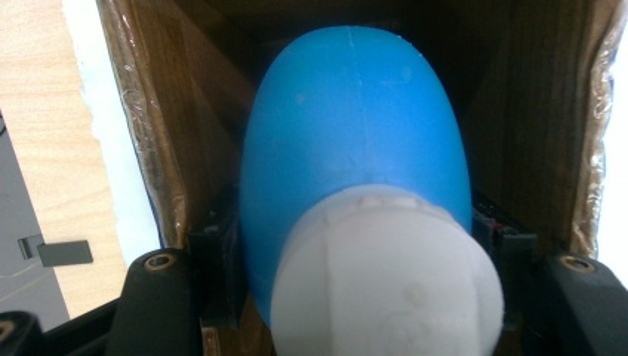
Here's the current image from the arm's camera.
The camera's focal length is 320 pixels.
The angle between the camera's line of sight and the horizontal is 74°.
